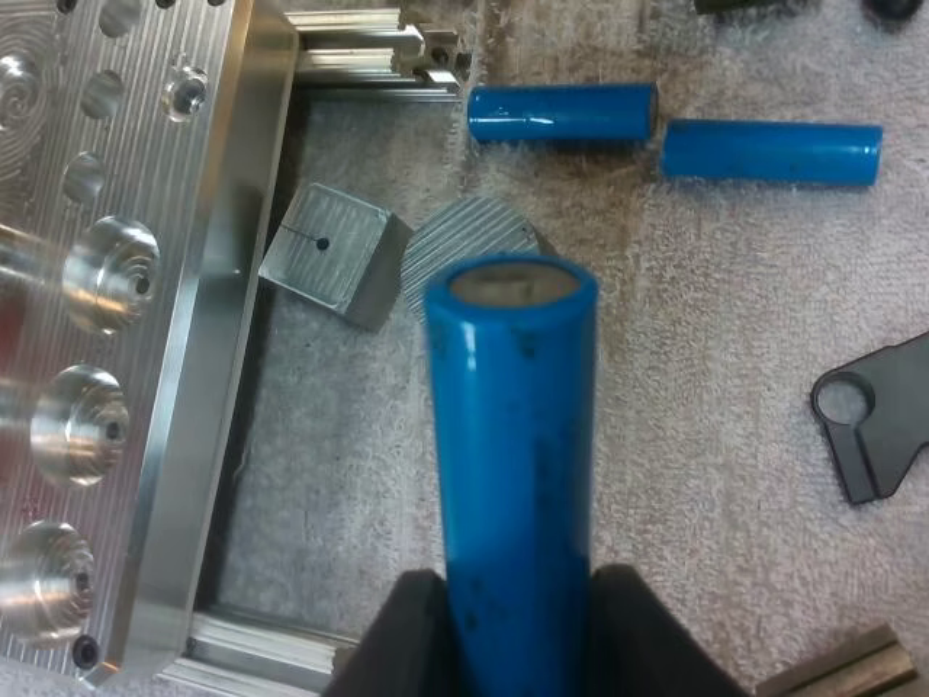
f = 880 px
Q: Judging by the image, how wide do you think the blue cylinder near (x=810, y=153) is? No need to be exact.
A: 2 cm.
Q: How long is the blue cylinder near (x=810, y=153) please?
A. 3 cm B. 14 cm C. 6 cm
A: C.
